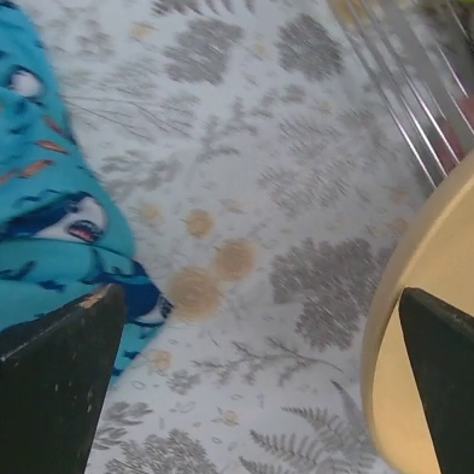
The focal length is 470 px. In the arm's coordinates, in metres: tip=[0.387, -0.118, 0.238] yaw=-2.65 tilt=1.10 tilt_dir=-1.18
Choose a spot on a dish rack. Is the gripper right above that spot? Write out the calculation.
Dish rack: pixel (410, 46)
Where the gripper would land: (212, 325)
Offset right in the image ≈ 0.169 m
Offset up in the image ≈ 0.248 m
Image right, in the arm's axes = (cos(yaw), sin(yaw)) = (cos(-2.65), sin(-2.65)) = (-0.882, -0.472)
Image up, in the arm's axes = (-sin(yaw), cos(yaw)) = (0.472, -0.882)
Move = offset right × image right + offset up × image up = 0.169 × (-0.882, -0.472) + 0.248 × (0.472, -0.882) = (-0.032, -0.299) m
Target = tip + move = (0.387, -0.118) + (-0.032, -0.299) = (0.355, -0.417) m
Length of the move = √((-0.032)² + (-0.299)²) = 0.301 m
Lined up (within 0.02 m)? 0.301 ≥ 0.02, so no
